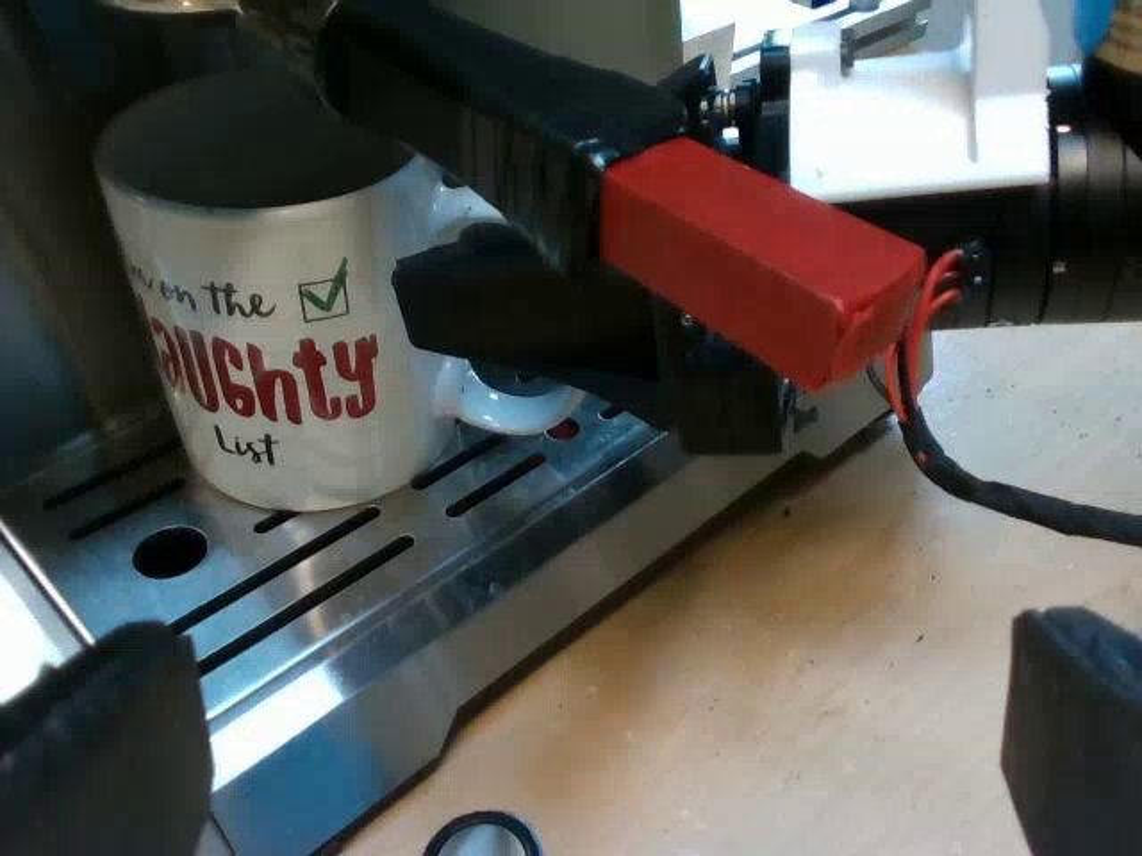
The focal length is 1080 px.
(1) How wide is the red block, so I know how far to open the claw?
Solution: 24 millimeters
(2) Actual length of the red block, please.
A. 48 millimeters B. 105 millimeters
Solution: A. 48 millimeters
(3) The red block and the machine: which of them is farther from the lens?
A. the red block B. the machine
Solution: B. the machine
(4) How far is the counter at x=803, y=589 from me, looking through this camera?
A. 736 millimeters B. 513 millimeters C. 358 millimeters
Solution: C. 358 millimeters
